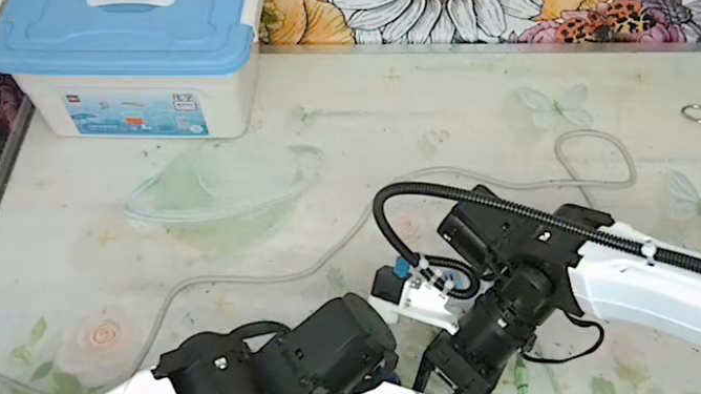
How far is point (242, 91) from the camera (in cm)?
104.6
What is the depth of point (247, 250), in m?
1.024
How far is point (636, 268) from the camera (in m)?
0.580
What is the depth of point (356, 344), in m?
0.581
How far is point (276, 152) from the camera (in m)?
1.124
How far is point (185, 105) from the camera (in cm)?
105.5
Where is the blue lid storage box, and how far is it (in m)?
(97, 67), 0.990 m
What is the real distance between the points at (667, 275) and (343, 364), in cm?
24.1
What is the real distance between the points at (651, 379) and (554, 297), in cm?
34.7
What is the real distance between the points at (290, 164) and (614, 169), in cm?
44.8
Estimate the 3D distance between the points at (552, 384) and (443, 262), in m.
0.258
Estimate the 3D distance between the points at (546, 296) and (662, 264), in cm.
10.4
